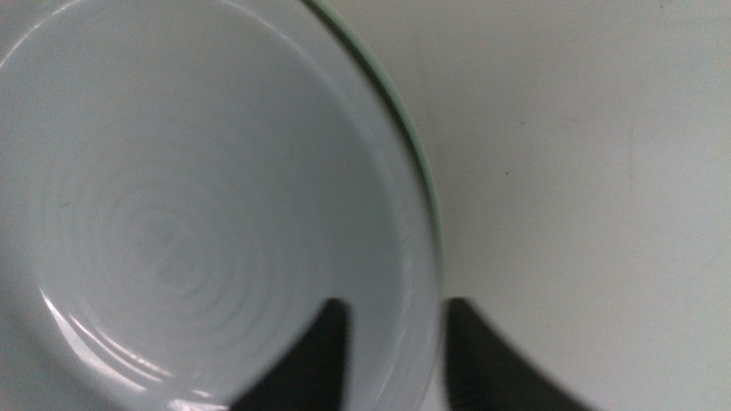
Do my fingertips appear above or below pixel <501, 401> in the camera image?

above

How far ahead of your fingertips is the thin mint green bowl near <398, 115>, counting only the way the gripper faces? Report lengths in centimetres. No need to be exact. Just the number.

6

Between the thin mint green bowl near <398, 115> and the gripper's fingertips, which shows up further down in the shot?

the gripper's fingertips

